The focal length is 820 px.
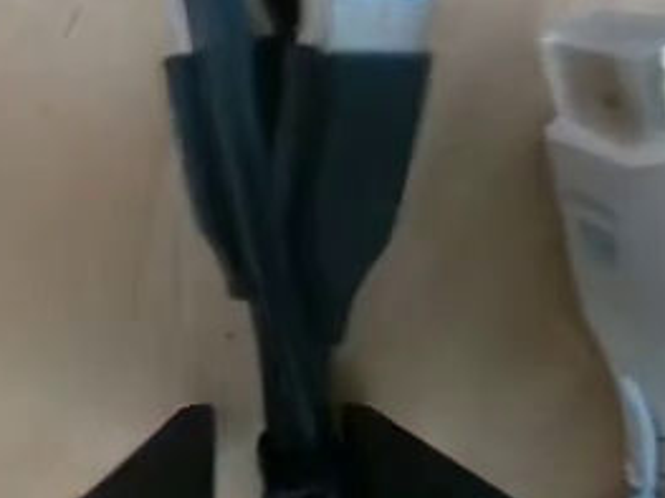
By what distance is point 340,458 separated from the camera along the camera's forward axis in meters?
0.10

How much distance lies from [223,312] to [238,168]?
0.02 meters

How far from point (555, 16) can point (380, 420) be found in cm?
5.0

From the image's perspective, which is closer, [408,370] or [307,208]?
[307,208]

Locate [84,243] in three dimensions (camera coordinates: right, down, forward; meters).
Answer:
(-0.031, -0.001, 0.100)

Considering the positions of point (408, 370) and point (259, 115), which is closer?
point (259, 115)

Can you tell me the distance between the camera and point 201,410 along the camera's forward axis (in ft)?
0.33

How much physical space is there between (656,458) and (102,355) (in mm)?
68

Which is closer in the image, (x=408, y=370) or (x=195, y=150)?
(x=195, y=150)

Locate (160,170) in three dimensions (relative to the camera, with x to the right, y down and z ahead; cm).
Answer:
(-2.1, -0.9, 9.8)

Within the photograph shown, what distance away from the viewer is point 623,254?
0.09 m

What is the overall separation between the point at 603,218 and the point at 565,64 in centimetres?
1.7

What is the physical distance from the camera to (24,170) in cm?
9.7

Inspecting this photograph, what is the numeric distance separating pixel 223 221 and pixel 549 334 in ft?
0.15

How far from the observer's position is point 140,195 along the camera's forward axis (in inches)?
3.89

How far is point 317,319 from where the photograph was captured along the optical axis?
93mm

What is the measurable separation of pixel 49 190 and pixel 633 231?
0.07 metres

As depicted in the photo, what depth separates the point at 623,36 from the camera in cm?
8.8

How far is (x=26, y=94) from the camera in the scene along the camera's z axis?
94 mm

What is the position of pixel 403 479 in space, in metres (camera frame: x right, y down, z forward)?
(0.007, 0.023, 0.084)

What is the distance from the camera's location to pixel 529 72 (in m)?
0.10
